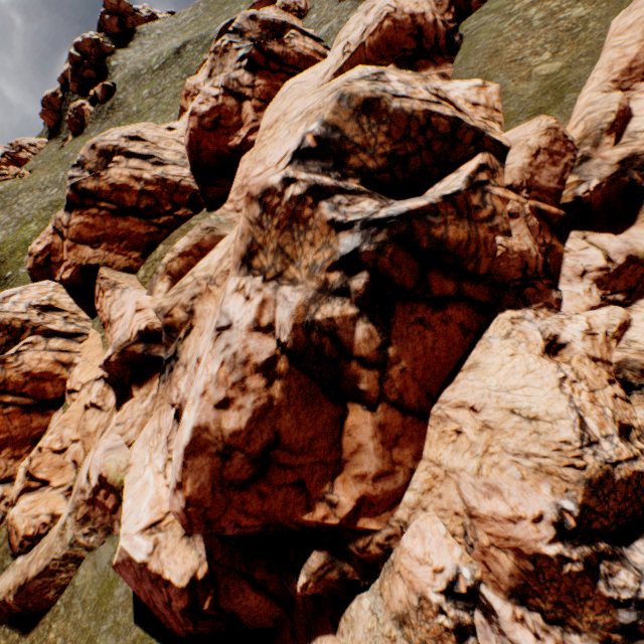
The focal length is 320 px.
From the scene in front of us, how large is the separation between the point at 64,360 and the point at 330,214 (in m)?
23.3

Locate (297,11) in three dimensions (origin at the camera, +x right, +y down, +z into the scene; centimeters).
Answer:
(-268, -3371, 3497)

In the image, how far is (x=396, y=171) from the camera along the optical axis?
31.7 feet

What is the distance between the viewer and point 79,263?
25469 mm

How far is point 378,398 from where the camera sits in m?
7.90

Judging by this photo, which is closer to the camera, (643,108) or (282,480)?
(282,480)

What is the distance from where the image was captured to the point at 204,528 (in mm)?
8281

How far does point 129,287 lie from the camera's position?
2342 centimetres

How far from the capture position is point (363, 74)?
10609mm

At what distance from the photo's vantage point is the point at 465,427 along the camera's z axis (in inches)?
279

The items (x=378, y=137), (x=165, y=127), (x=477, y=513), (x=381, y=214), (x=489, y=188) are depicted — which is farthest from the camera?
(x=165, y=127)

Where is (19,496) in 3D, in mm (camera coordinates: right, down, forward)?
(-16169, 9336, 17219)

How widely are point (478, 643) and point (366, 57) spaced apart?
24.3m

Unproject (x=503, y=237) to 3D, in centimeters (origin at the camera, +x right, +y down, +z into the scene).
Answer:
(491, -227, 871)

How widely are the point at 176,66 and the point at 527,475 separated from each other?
65061mm

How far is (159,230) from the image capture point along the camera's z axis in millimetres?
25609

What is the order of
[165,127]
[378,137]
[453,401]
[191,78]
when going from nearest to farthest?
[453,401] → [378,137] → [165,127] → [191,78]

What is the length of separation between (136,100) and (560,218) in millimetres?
63544

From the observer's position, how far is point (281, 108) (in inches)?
848

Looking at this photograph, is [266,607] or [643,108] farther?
[643,108]

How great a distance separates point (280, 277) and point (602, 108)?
11.2 meters

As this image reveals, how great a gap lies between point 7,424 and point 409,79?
2857 centimetres

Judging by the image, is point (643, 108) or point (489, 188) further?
point (643, 108)
